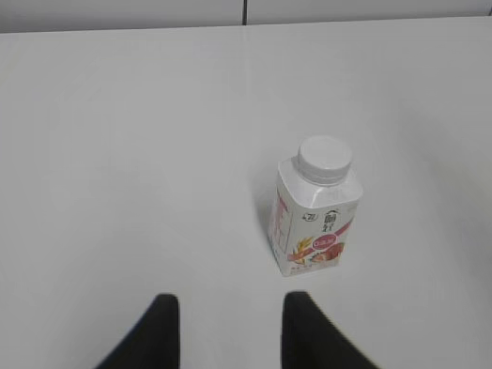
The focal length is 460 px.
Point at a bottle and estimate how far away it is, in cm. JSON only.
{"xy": [314, 222], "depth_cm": 34.7}
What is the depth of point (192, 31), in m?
0.672
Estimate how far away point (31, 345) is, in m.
0.356
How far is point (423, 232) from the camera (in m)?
0.415
